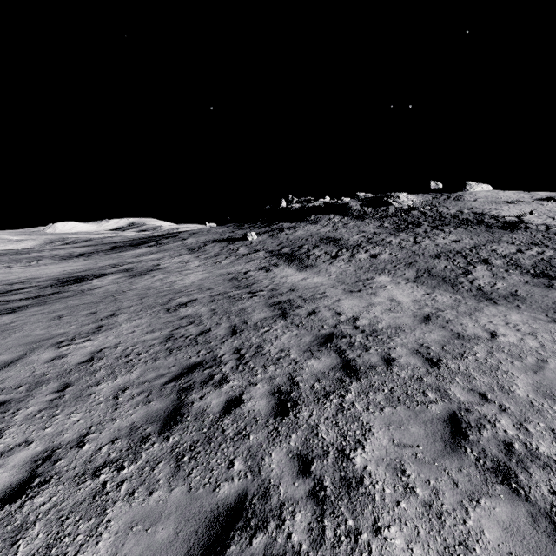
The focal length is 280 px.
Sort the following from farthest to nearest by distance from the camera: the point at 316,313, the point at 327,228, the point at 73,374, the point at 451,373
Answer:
the point at 327,228
the point at 316,313
the point at 73,374
the point at 451,373

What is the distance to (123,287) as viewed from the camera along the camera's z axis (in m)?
16.3

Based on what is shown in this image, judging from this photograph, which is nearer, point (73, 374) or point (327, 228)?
point (73, 374)

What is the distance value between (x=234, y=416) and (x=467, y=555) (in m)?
3.75

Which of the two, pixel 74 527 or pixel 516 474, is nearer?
pixel 74 527

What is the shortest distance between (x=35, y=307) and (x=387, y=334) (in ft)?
50.7

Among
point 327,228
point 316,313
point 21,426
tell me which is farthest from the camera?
point 327,228

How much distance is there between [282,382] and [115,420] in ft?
11.3

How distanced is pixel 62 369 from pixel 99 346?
4.45 feet

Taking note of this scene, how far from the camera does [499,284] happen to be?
14188mm

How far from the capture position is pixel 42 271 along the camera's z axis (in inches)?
944

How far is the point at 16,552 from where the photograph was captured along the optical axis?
3213 mm

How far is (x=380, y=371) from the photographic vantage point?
672cm

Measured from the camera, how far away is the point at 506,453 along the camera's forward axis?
173 inches

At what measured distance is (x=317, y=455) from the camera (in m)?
4.41

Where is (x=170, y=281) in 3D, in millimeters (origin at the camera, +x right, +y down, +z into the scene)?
(-6778, 247, 17562)

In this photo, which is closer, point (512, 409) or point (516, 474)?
point (516, 474)

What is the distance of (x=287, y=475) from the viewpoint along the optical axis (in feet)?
13.4

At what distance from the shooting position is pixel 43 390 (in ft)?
21.0

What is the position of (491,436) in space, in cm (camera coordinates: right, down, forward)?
(363, 270, 473)

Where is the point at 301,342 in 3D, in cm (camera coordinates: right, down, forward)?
(72, 195, 836)

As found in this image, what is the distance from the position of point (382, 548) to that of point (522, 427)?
11.8 ft

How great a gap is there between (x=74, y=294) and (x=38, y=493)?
46.1 ft
